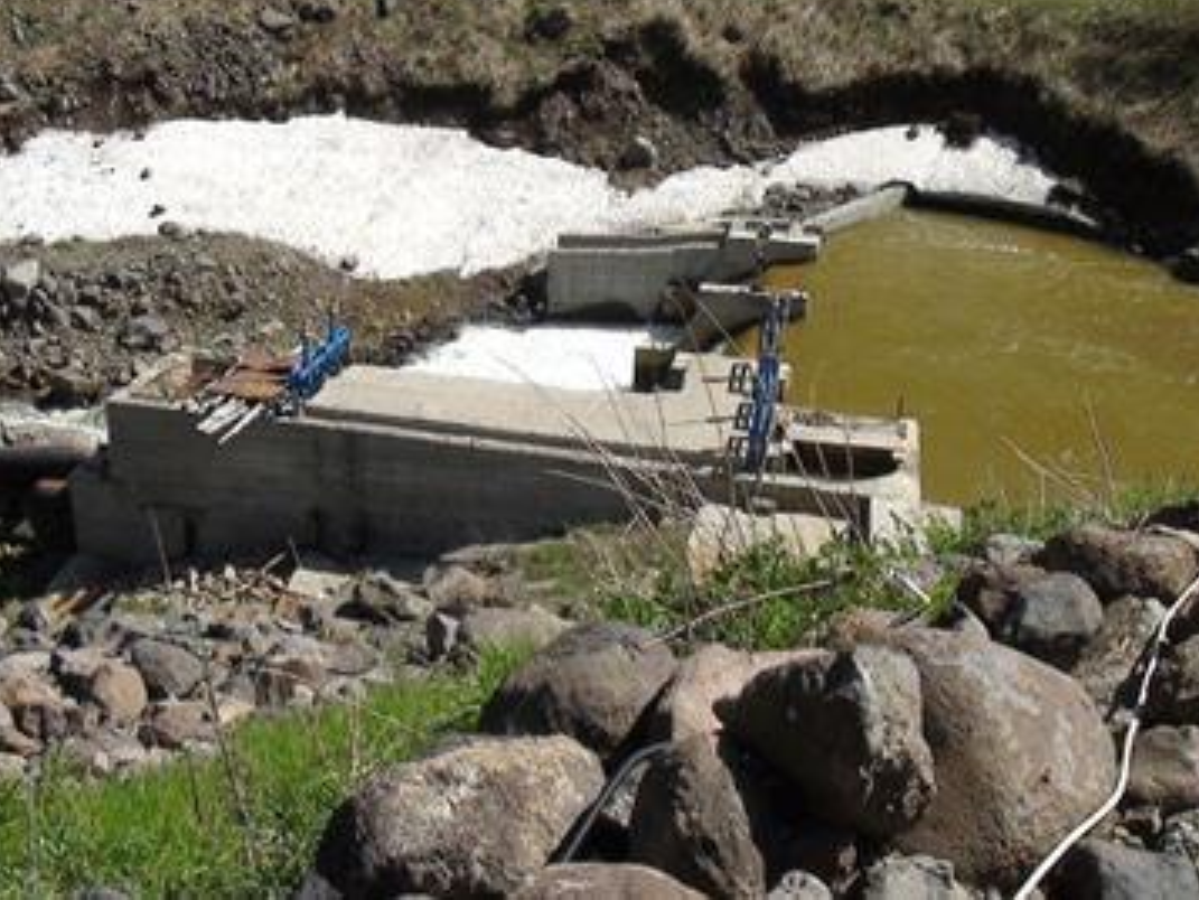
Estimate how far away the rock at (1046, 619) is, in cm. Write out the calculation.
Endpoints: (1012, 596), (1097, 632)
Real size: about 23.7 cm
Size in pixels = sqrt((1097 - 1012)^2 + (632 - 596)^2) = 92 px
Focal length: about 1770 px
Depth = focal length * real size / size in pixels = 1770 * 23.7 / 92 = 456.0 cm
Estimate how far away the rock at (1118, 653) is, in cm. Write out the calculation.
Endpoints: (1154, 598), (1094, 699)
Real size: about 30.1 cm
Size in pixels = sqrt((1154 - 1094)^2 + (699 - 598)^2) = 117 px
Depth = focal length * real size / size in pixels = 1770 * 30.1 / 117 = 455.4 cm
